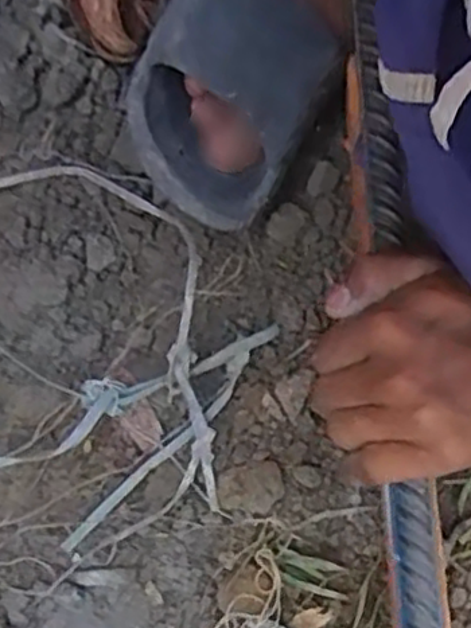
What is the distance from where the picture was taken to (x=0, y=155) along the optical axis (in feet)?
1.98

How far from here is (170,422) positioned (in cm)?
52.6

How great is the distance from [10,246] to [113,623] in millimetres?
249

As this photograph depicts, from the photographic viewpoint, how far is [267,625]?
449 millimetres

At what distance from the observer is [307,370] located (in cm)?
52.6

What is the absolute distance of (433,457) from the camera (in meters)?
0.36

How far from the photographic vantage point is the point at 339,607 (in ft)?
1.53

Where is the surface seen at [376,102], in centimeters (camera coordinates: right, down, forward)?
(7.5, -10.8, 45.1)

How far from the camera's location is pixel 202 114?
547 millimetres

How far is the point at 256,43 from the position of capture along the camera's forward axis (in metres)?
0.51

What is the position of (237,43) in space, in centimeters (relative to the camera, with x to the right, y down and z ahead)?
(0.4, -14.9, 50.5)

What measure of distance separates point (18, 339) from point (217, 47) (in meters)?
0.21

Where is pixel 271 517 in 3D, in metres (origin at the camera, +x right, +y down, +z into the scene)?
(0.021, 0.121, 0.484)

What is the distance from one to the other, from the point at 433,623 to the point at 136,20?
43.4 centimetres

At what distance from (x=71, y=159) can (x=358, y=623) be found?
0.35 m

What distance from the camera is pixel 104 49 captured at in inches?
24.09
